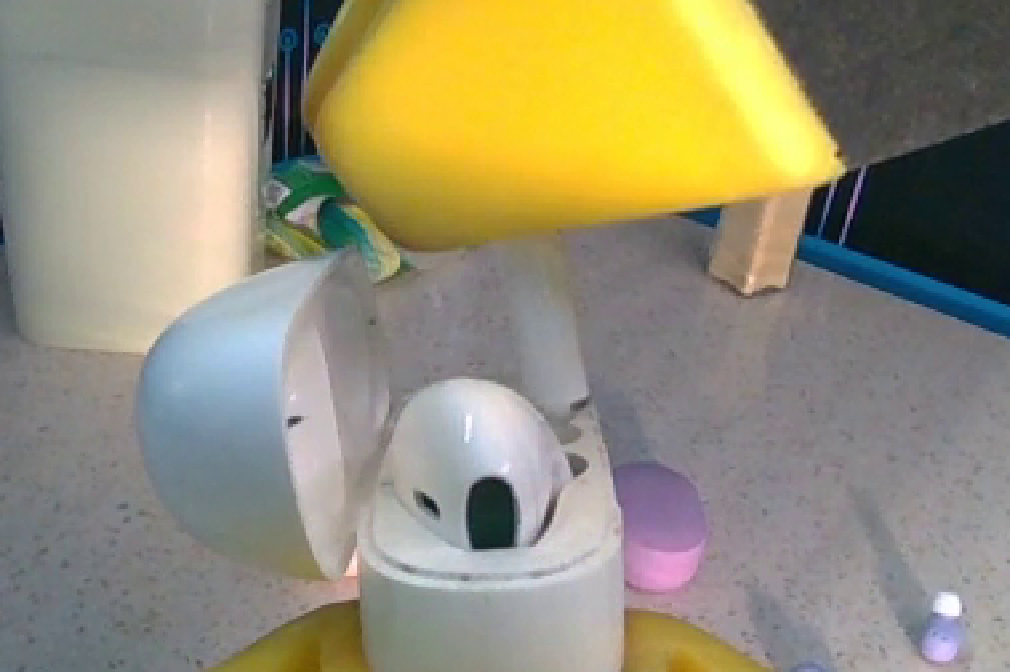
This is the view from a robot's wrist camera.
### Where is the white earbud relative to the white charging case at pixel x=262, y=398 in the image, left or right?
1) left 2) right
2)

### So the gripper opens to 30 millimeters. Is the white earbud narrow enough for it?
1) No 2) Yes
2)

